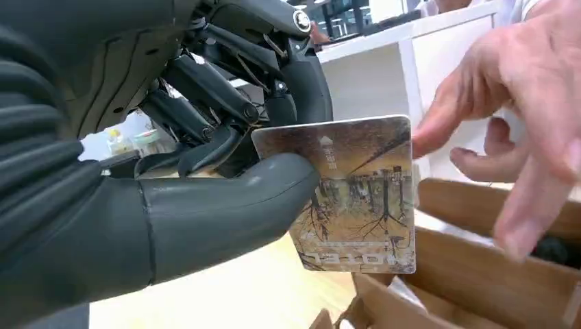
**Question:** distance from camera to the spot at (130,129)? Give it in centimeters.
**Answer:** ~128.8 cm.

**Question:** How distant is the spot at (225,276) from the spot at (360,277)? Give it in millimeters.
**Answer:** ~279 mm.

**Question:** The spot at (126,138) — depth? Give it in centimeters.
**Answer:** ~127.3 cm.

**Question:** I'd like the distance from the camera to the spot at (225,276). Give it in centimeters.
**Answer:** ~41.5 cm.

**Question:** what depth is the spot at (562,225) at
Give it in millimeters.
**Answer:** ~152 mm.

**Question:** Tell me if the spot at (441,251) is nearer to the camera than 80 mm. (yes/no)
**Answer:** No.

